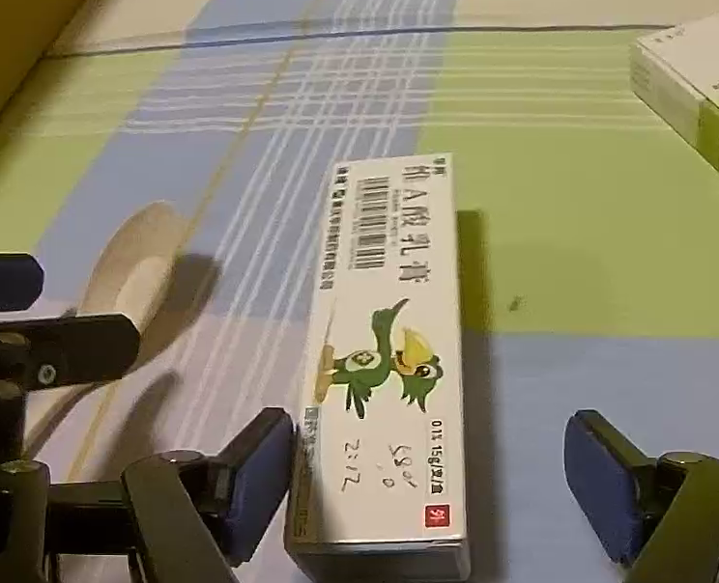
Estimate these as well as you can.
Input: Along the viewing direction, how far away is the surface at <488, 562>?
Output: 6.4in.
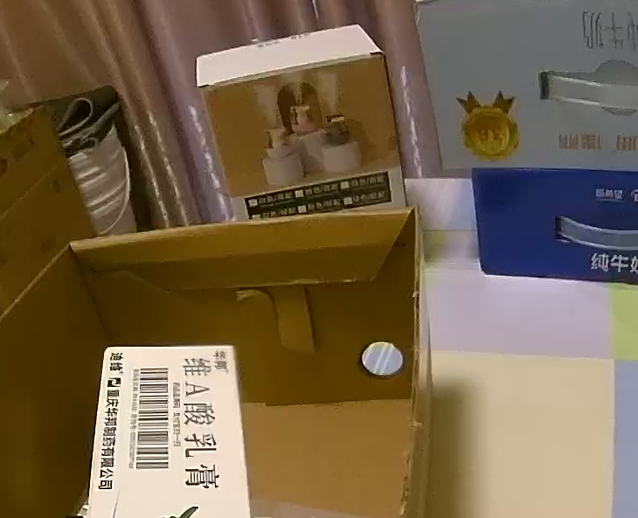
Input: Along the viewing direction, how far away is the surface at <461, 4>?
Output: 16.3in.
